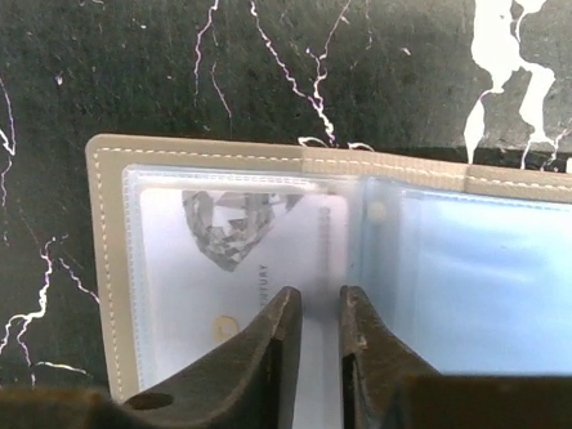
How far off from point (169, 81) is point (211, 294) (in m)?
0.059

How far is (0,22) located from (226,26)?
0.060 metres

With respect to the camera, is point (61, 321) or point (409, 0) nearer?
point (409, 0)

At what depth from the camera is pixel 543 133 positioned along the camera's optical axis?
0.134 metres

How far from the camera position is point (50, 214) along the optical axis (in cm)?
17.0

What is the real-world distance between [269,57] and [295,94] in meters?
0.011

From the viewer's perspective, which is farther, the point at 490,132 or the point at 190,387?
the point at 490,132

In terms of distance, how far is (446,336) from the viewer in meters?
0.147

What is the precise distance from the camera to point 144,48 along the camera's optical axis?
149 millimetres

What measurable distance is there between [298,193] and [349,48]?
0.039 meters

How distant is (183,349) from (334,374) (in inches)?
1.80

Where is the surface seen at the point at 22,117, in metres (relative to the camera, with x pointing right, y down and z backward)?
(-0.072, -0.026, -0.162)

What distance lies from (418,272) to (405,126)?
38 mm

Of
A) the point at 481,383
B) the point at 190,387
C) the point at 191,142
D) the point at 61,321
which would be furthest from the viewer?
the point at 61,321

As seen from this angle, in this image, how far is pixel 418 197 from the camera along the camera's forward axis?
0.138 meters

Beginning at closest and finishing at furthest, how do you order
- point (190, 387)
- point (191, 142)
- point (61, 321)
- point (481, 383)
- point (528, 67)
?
1. point (481, 383)
2. point (190, 387)
3. point (528, 67)
4. point (191, 142)
5. point (61, 321)

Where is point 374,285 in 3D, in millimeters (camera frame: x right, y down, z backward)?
(24, 19, -149)

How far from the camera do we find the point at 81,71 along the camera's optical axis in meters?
0.154

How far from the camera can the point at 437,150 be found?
141 millimetres

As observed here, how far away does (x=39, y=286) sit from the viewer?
0.179 metres

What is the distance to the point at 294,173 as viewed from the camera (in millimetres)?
147

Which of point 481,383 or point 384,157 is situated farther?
point 384,157

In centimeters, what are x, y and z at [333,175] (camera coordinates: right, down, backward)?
(1.2, -1.0, -14.5)
